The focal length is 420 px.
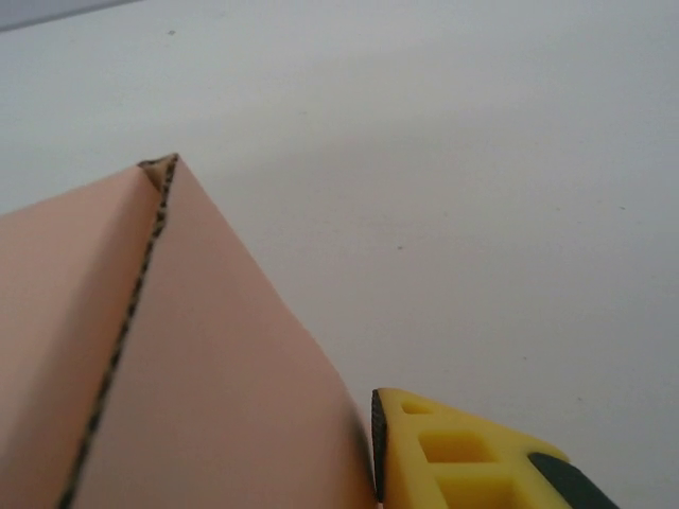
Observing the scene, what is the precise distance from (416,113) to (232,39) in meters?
0.164

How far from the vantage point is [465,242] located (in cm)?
19.1

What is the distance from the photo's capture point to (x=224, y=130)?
0.266 meters

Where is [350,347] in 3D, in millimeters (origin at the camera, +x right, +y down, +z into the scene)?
(4, 42, 187)

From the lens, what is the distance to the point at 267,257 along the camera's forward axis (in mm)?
218

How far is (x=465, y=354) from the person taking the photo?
172 mm

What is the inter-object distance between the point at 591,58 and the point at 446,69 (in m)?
0.073

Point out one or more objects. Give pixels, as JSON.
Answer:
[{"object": "pink panel", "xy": [203, 371]}]

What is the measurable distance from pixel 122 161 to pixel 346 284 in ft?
0.624

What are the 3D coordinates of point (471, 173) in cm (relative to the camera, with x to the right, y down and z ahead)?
(6.4, -4.0, 20.4)

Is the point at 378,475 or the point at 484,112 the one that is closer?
the point at 378,475

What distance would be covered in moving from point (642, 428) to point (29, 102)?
0.464 meters

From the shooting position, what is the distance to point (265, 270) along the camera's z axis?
0.705ft

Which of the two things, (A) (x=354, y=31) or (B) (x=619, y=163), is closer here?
(B) (x=619, y=163)

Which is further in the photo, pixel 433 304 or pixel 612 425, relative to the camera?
pixel 433 304

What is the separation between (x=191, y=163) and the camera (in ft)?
0.858

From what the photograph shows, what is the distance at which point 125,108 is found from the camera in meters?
0.306

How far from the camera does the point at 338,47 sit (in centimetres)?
26.8
